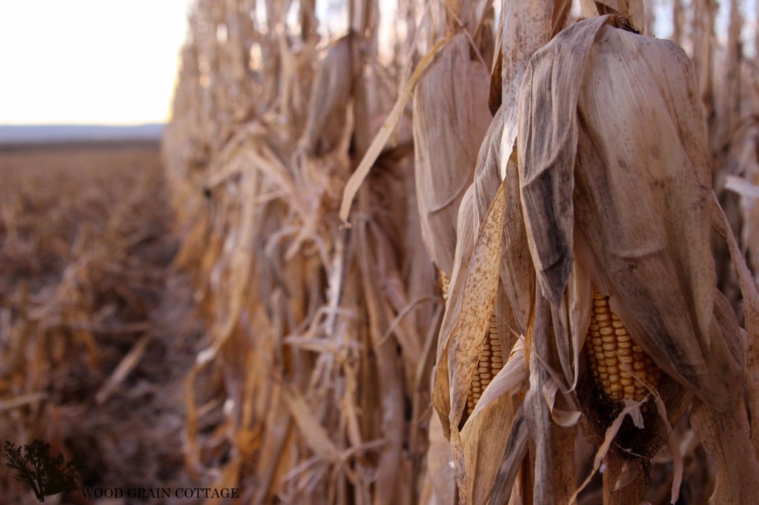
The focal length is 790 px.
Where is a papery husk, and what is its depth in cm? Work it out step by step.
Position in the image: (627, 198)
Endpoints: (575, 25), (712, 404)
Span in pixels = √((712 − 575)² + (404 − 25)²) = 403 px
True span ≈ 18.5 cm
Distance from the camera = focal length × true span / span in pixels = 790 × 18.5 / 403 = 36.3 cm
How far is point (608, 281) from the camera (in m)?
0.376
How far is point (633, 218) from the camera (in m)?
0.362
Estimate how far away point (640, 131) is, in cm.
35.7
